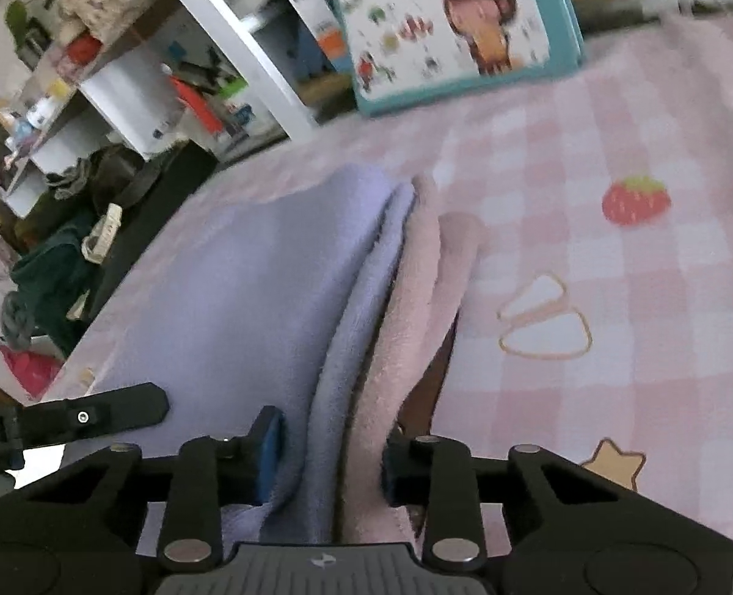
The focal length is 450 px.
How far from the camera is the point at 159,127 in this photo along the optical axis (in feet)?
2.750

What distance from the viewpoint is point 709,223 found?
16.4 cm

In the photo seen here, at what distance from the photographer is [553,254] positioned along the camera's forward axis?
0.208m

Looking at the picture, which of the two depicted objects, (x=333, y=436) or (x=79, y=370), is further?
(x=79, y=370)

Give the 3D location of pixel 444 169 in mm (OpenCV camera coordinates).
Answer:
(57, -91, 316)

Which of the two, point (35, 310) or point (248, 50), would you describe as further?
point (35, 310)

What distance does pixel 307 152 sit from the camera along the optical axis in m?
0.507

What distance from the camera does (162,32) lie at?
0.819 meters

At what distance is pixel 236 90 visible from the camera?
0.631m

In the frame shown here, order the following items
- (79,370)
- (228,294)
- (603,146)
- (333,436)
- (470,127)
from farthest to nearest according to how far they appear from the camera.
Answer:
(79,370) → (470,127) → (603,146) → (228,294) → (333,436)

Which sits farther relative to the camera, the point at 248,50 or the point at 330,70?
the point at 330,70

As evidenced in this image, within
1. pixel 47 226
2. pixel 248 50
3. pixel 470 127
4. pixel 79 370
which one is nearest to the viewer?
pixel 470 127

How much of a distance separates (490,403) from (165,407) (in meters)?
0.130

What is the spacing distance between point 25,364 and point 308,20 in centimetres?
238.6

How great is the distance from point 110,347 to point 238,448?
1.379 ft

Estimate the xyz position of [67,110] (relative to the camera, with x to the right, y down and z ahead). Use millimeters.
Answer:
(-688, -450, 837)

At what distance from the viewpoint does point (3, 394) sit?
192.8 centimetres

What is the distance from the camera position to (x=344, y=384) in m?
0.126

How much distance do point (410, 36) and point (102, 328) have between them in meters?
0.479

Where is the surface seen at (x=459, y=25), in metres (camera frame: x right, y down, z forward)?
(0.092, -0.252, 0.364)

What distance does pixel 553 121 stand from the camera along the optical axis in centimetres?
28.6

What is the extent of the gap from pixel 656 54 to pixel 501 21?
0.140m

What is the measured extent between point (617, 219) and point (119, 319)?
49.5 cm
